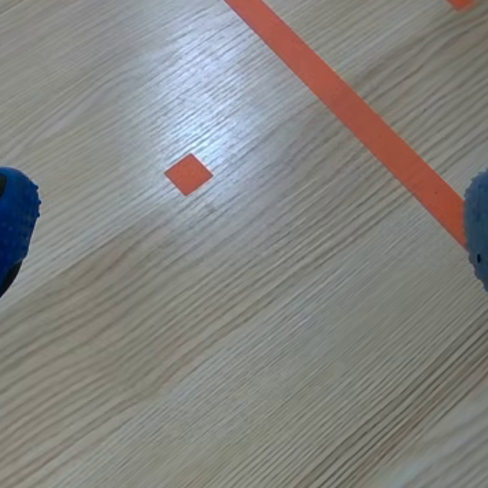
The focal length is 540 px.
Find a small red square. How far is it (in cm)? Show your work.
Pixel: (187, 173)
Endpoints: (175, 186), (201, 163)
Apparent size = √((201 − 175)² + (186 − 163)²) = 35 px
True size ≈ 2.0 cm
Distance from the camera = focal length × true size / apparent size = 540 × 2.0 / 35 = 30.9 cm
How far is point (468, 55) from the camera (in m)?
0.334
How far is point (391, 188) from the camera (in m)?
0.300
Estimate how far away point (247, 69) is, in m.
0.336
